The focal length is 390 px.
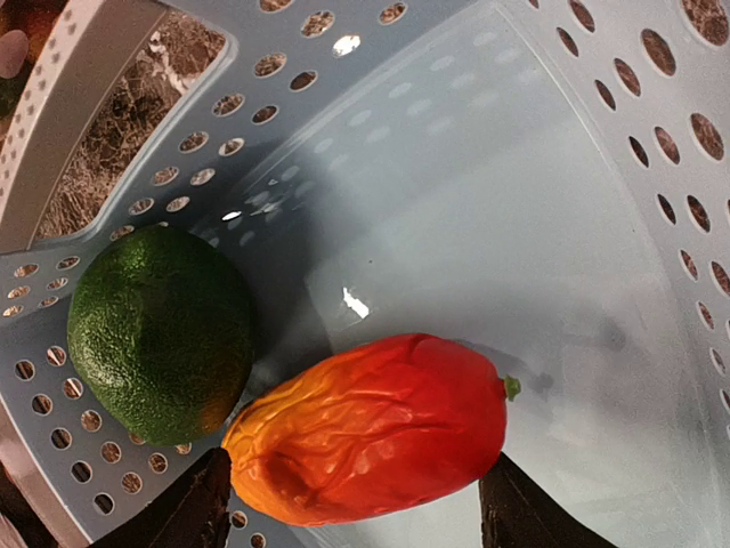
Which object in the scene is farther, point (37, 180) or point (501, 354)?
point (501, 354)

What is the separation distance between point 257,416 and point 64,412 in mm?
86

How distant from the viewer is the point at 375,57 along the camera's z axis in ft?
0.323

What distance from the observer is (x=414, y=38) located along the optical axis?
9.6cm

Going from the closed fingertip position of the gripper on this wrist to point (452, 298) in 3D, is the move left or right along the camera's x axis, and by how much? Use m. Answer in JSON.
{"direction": "right", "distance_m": 0.029}

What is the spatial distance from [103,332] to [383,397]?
0.238 feet

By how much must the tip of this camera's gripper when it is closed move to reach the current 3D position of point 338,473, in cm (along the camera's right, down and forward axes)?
(-0.4, -0.8, -1.4)

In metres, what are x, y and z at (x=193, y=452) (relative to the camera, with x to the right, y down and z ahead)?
(-0.072, 0.079, 0.152)

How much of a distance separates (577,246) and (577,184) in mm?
17

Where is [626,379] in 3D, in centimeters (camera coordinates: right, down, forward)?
(8.5, 3.3, 9.8)

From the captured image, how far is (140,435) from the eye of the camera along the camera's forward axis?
0.102 metres

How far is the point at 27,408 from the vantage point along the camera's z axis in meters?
0.104

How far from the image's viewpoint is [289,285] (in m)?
0.135

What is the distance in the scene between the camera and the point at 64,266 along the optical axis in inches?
4.09

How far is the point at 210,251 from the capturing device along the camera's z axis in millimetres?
112

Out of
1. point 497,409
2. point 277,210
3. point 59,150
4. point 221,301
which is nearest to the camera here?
point 59,150

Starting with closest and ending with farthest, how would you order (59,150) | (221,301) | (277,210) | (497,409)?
(59,150) → (497,409) → (221,301) → (277,210)

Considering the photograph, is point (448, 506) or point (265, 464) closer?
point (265, 464)

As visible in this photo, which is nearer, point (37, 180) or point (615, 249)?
point (37, 180)

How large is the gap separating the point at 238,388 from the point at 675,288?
5.30 inches

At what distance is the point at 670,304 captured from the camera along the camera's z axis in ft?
0.290

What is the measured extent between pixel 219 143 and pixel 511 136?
0.081 metres

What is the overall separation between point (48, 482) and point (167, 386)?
0.077 m

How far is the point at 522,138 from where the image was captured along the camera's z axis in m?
0.096

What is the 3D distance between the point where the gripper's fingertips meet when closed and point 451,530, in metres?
0.080

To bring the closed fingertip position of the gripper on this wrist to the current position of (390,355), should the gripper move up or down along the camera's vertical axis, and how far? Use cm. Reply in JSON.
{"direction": "up", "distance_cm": 3.3}

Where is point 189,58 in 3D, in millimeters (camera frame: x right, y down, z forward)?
(-66, -87, 132)
